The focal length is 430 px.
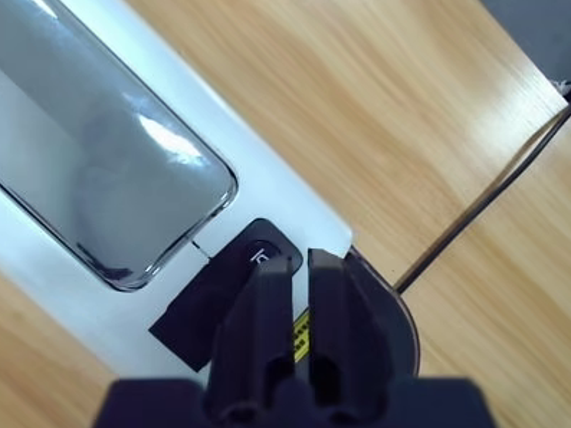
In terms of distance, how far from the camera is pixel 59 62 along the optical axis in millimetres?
134

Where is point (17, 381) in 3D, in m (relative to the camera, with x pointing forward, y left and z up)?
(0.299, 0.195, -0.121)

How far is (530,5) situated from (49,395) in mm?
1656

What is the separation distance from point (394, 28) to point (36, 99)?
1.144ft

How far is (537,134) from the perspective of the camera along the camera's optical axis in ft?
1.346

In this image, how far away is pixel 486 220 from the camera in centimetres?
38.5

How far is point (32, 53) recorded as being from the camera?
0.133m

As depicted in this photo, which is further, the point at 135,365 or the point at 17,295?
the point at 17,295

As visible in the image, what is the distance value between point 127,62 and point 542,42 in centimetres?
159.6

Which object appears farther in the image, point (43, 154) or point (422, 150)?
point (422, 150)

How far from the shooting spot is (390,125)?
0.388 m

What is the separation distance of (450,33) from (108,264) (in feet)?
1.297

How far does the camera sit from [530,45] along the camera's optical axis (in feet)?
4.574

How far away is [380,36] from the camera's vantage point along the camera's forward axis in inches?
15.82

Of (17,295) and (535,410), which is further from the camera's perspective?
(535,410)

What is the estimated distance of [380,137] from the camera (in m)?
0.384

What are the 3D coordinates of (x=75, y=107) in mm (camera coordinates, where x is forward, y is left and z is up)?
(131, 61, 31)
